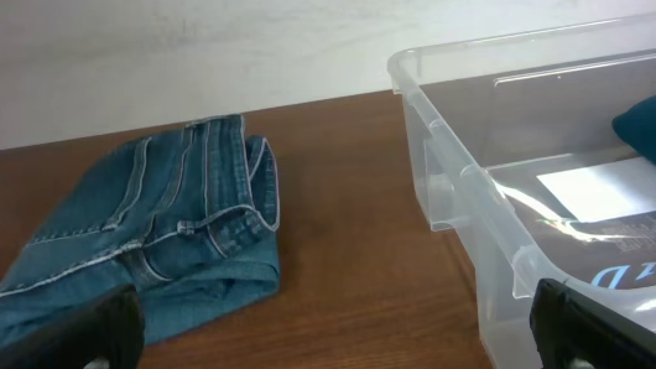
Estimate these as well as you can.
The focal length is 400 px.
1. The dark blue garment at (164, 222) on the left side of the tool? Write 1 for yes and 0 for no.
1
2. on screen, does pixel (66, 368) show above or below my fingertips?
below
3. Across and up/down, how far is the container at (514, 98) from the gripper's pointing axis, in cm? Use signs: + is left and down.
(-16, 4)
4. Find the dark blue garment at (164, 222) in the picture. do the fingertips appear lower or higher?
lower
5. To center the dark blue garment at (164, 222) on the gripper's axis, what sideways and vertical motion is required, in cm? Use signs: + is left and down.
(14, 11)
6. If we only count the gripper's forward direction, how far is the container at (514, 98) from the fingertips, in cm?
29
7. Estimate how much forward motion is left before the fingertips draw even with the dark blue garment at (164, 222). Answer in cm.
18
